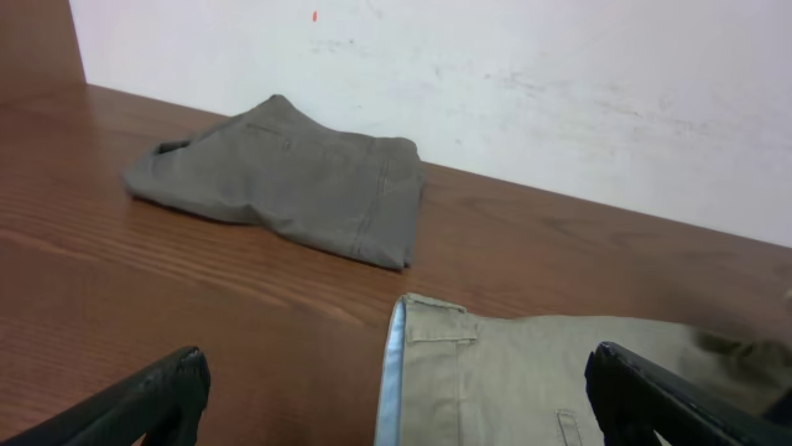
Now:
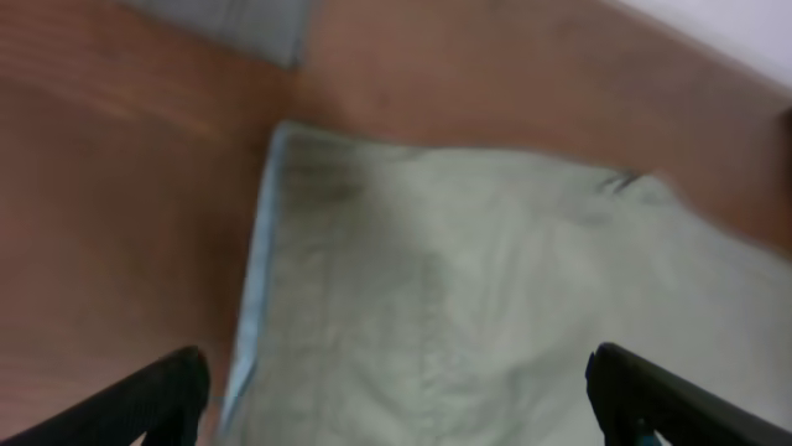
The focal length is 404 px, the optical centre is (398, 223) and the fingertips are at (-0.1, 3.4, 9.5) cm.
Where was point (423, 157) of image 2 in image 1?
[526, 321]
